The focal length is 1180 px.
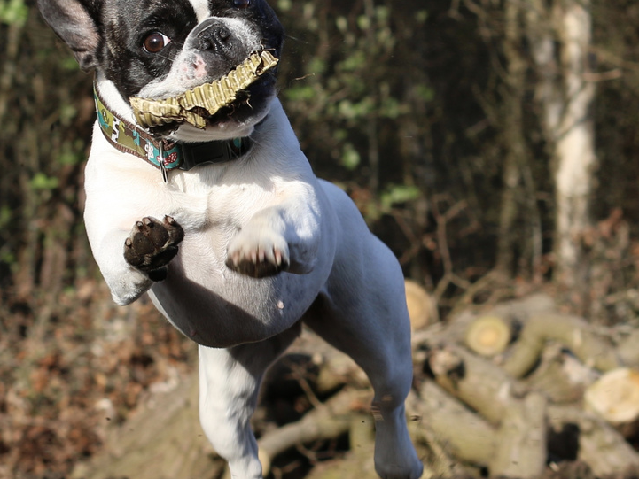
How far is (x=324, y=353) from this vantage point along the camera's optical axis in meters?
7.36

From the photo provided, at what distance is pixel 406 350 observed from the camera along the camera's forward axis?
3993 mm

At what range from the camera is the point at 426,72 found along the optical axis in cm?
1757

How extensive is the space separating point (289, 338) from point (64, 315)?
622 centimetres

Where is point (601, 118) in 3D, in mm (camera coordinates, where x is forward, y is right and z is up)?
(13918, 3275, 1419)

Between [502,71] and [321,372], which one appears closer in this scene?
[321,372]

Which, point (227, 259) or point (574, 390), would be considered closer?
point (227, 259)

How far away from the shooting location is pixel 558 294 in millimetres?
10389

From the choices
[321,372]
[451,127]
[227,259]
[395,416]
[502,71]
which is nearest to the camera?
[227,259]

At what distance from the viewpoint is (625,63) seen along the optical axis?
9.89 meters

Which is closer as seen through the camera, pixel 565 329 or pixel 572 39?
pixel 565 329

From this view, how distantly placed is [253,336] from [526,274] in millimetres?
9385

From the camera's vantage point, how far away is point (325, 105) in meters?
11.1

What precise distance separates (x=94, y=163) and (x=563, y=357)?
5136 mm

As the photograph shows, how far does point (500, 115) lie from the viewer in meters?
14.2

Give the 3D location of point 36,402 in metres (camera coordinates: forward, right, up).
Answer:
(8.91, -2.15, -1.24)

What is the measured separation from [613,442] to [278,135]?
13.9 ft

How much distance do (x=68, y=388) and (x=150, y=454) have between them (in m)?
1.92

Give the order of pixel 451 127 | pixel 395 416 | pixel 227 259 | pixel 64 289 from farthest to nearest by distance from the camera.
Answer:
pixel 451 127, pixel 64 289, pixel 395 416, pixel 227 259

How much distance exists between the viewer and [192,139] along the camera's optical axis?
3.23m

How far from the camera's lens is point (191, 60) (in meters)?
3.15

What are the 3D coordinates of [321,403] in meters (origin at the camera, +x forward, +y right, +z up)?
(7.42, 0.01, -1.02)

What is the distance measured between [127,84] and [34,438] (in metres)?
5.85
